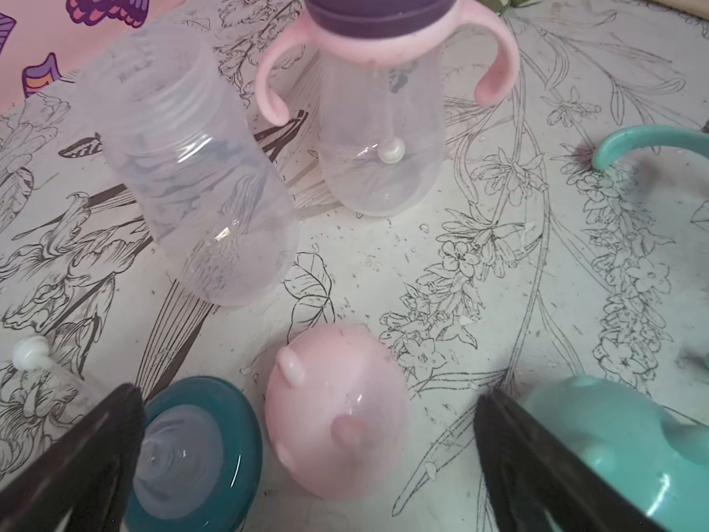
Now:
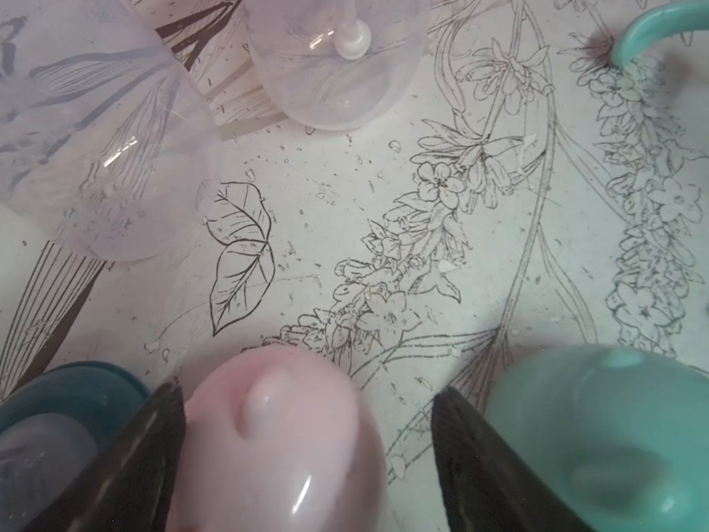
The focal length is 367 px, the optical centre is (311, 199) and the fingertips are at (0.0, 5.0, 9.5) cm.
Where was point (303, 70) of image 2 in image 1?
[354, 169]
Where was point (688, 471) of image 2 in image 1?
[617, 447]
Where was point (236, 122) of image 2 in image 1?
[304, 208]
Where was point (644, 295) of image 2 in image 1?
[624, 349]
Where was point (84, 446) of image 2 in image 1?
[212, 425]
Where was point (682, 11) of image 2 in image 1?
[640, 133]
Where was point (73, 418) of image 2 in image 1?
[203, 409]
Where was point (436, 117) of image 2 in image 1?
[456, 207]
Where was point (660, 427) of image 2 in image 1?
[603, 421]
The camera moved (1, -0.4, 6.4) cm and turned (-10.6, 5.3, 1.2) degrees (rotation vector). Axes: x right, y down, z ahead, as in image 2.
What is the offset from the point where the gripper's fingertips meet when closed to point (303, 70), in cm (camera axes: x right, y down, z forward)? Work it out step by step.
Same point in image 1: (354, 169)
Lens distortion: small, but non-square pixels can throw off triangulation
Depth by eye ≈ 19.9 cm
Right of the camera ≈ -0.4 cm
Down from the camera ≈ -6.6 cm
From the fingertips = (right, down, depth) - fingertips = (-0.4, -6.6, 19.9) - (0.0, 5.0, 9.5) = (-0.4, -11.6, 10.4) cm
Is that point where the fingertips would close? no
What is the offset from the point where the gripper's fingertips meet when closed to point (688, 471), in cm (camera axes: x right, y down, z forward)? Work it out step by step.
Same point in image 1: (617, 447)
Lens distortion: small
Corrected for the turn = (617, 447) rotated by (10.6, -5.3, -1.2) degrees = (543, 341)
Disparity in x = 543 - 688 = -145 px
Pixels from centre = 543 - 311 = 232 px
Depth = (focal length * move right - pixels from centre * move ahead) / disparity = (367 * 1 - 232 * 6.4) / (-145) = (367 - 1484.8) / (-145) = -1117.8 / (-145) = 7.7 cm
Right of the camera ≈ 7.9 cm
Down from the camera ≈ 5.3 cm
From the fingertips = (right, down, depth) - fingertips = (7.9, 5.3, 7.7) - (0.0, 5.0, 9.5) = (7.9, 0.3, -1.8) cm
Is that point where the fingertips would close? no
